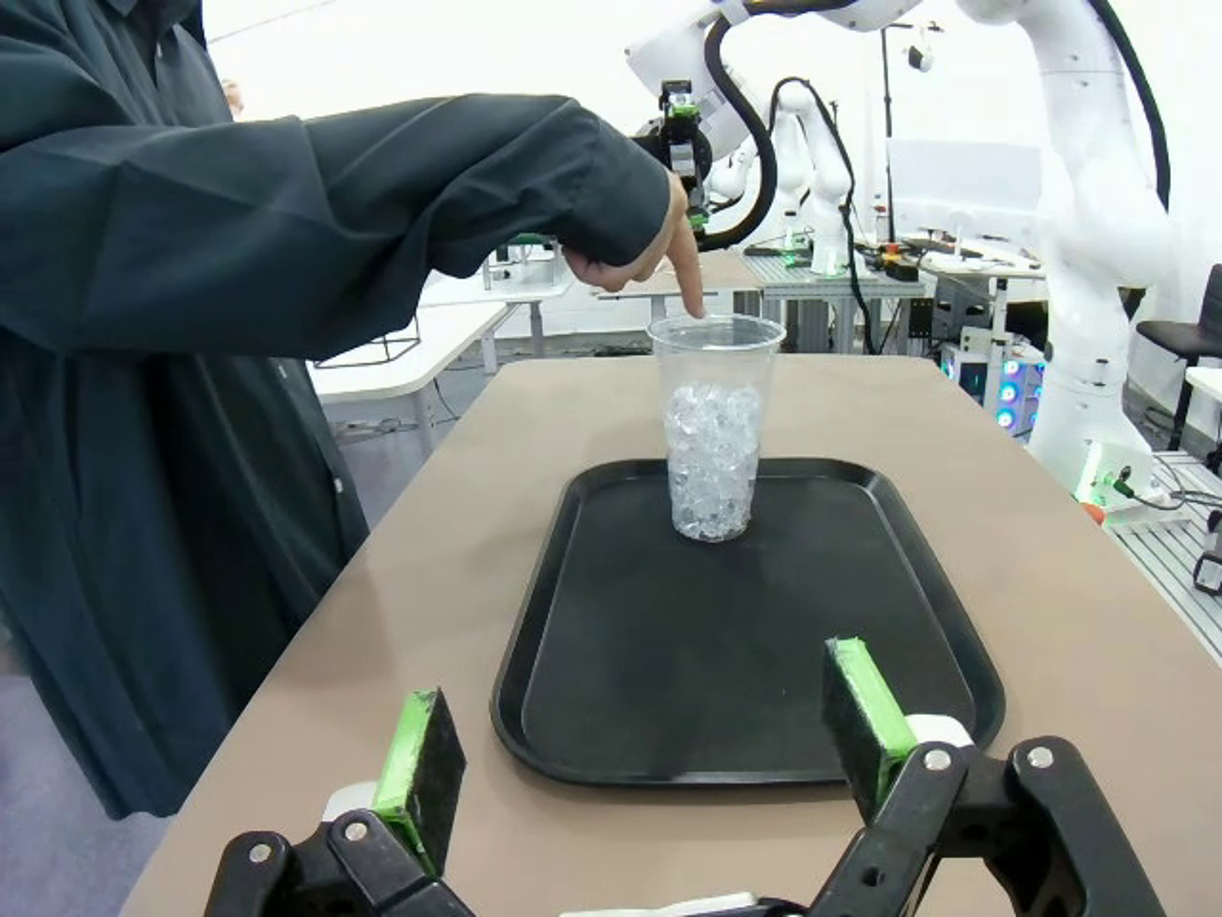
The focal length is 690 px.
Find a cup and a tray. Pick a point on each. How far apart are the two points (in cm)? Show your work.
Cup: at (715, 362), depth ≈ 41.8 cm
Tray: at (663, 654), depth ≈ 38.4 cm
Offset across the image ≈ 17.4 cm
Depth offset = 41.8 - 38.4 = 3.4 cm
Total distance = √(offset across the image² + depth offset²) = √(17.4² + 3.4²) = 17.7 cm
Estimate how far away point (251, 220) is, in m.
0.283
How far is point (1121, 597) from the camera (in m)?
0.384
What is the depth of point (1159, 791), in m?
0.239
